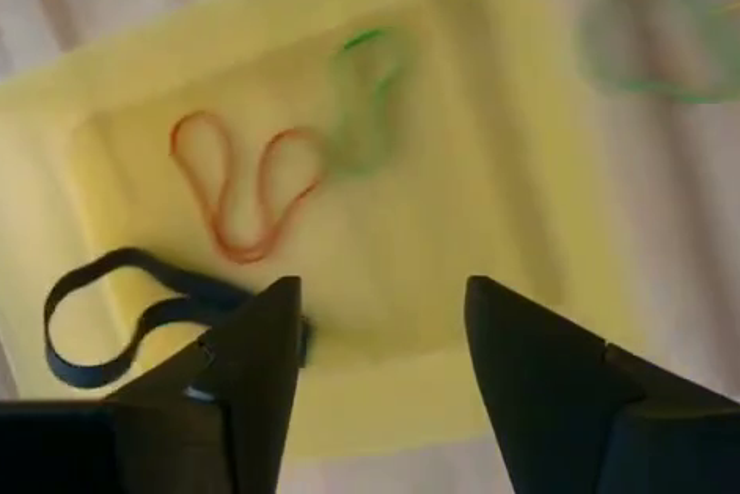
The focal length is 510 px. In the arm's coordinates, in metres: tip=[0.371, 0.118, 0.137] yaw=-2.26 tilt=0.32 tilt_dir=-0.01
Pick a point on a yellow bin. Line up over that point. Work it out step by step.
Yellow bin: at (481, 202)
Spot straight below the gripper: (430, 225)
Gap right in the image ≈ 0.024 m
Gap up in the image ≈ 0.012 m
Image right, in the arm's axes = (cos(yaw), sin(yaw)) = (cos(-2.26), sin(-2.26)) = (-0.636, -0.772)
Image up, in the arm's axes = (-sin(yaw), cos(yaw)) = (0.772, -0.636)
Move = gap right × image right + gap up × image up = 0.024 × (-0.636, -0.772) + 0.012 × (0.772, -0.636) = (-0.006, -0.026) m
Goal = tip + move = (0.371, 0.118) + (-0.006, -0.026) = (0.365, 0.092) m
Distance to move = √((-0.006)² + (-0.026)²) = 0.027 m
Lined up already (within 0.02 m)? 0.027 ≥ 0.02, so no
